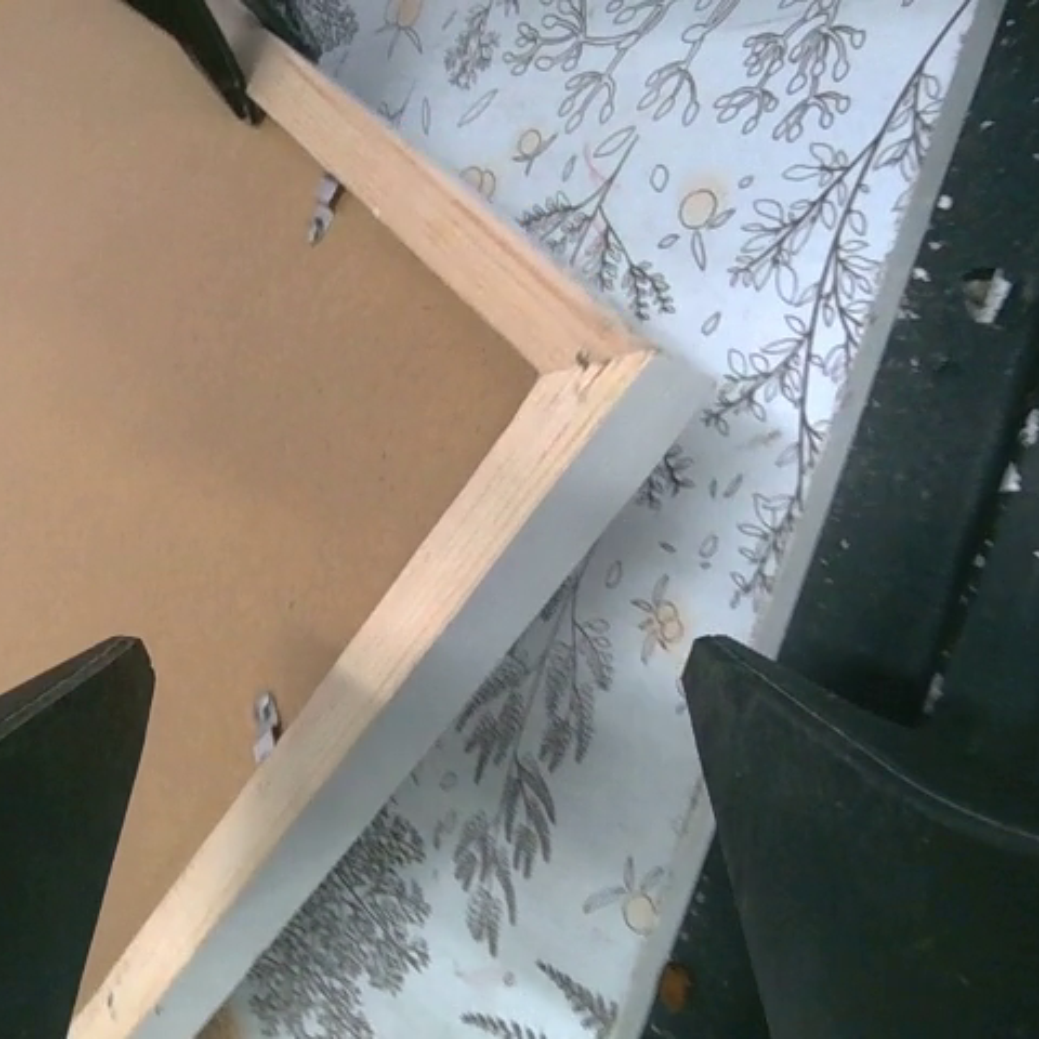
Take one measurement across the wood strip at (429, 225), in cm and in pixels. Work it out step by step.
Physical size ≈ 1.5 cm
Edge pixels: (410, 248), (462, 187)
Size in the image = sqrt((462 - 410)^2 + (248 - 187)^2) = 80 px
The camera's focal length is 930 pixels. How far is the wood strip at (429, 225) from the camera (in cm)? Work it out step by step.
Depth = focal length * physical size / size in the image = 930 * 1.5 / 80 = 17.4 cm
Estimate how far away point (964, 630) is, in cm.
17.2
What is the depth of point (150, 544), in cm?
24.2
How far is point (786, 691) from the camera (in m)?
0.114
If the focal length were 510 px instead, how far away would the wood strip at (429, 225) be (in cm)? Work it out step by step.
Depth = focal length * physical size / size in the image = 510 * 1.5 / 80 = 9.6 cm
